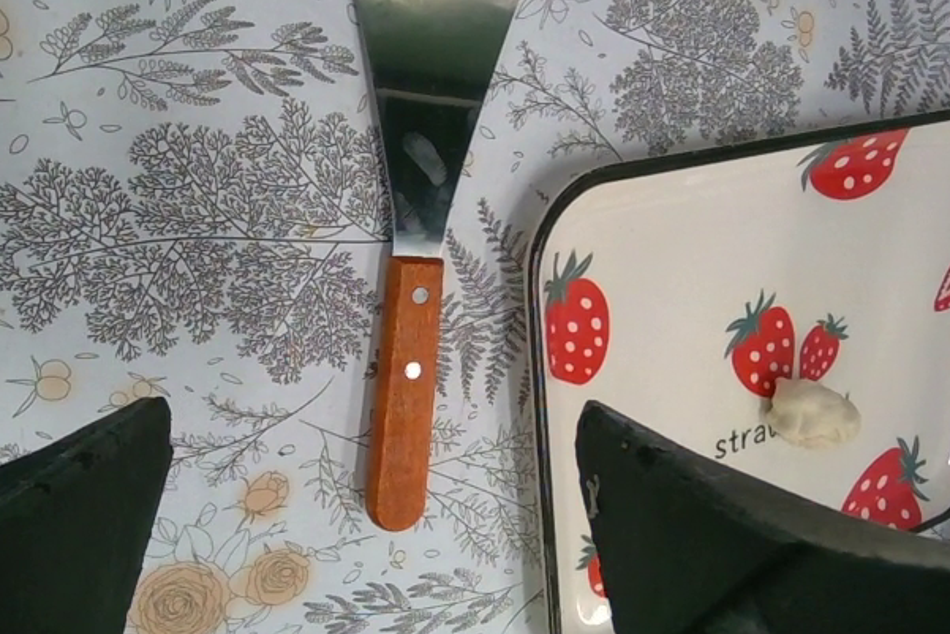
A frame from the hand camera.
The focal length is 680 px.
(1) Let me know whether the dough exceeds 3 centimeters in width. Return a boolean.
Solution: True
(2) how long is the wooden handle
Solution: ~11.5 centimeters.
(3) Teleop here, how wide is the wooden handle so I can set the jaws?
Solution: ~2.4 centimeters.
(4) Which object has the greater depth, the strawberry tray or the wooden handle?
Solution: The strawberry tray.
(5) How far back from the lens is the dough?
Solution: ~35.6 centimeters.
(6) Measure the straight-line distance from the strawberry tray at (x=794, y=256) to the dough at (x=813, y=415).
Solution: ~8.5 centimeters.
